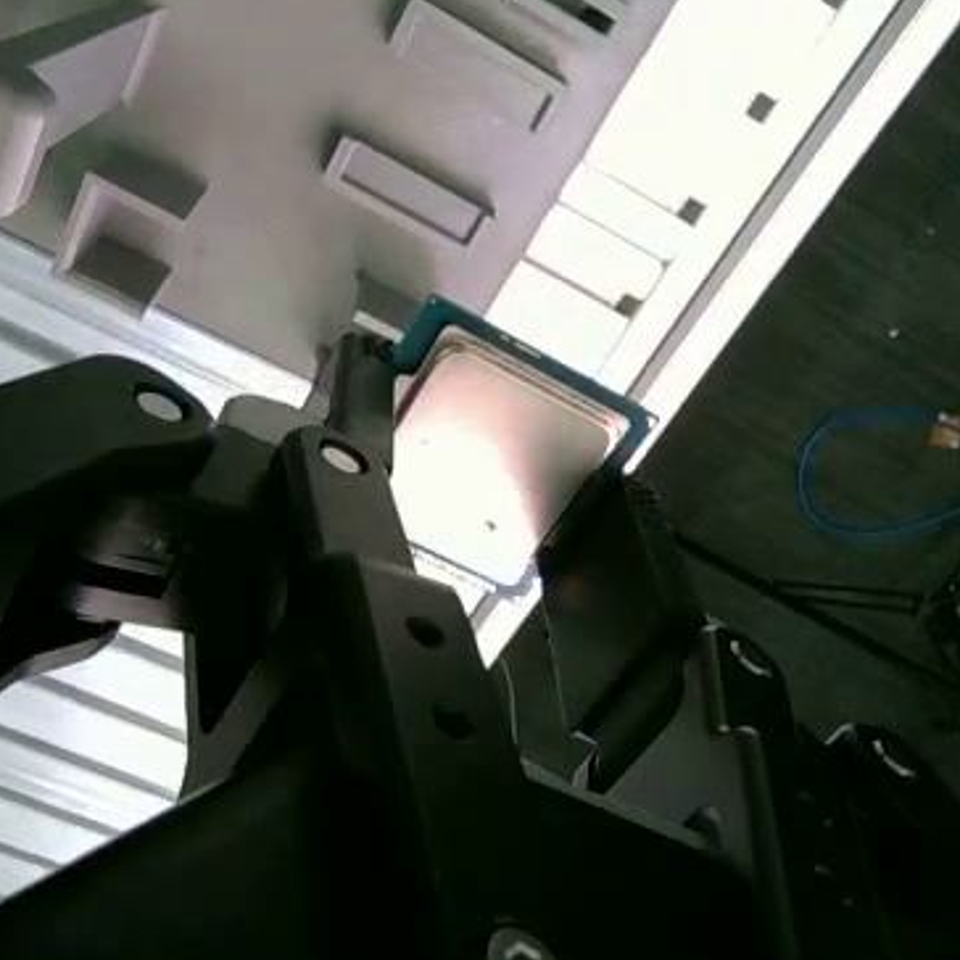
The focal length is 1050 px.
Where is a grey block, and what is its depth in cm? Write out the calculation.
Position in the image: (505, 83)
Edge pixels: (399, 23), (551, 112)
Size in the image = √((551 - 399)² + (112 - 23)²) = 176 px
True size ≈ 5.6 cm
Distance = focal length · true size / size in the image = 1050 · 5.6 / 176 = 33.4 cm
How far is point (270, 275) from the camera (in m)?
0.38
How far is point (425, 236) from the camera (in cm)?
35.7
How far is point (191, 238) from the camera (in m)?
0.37
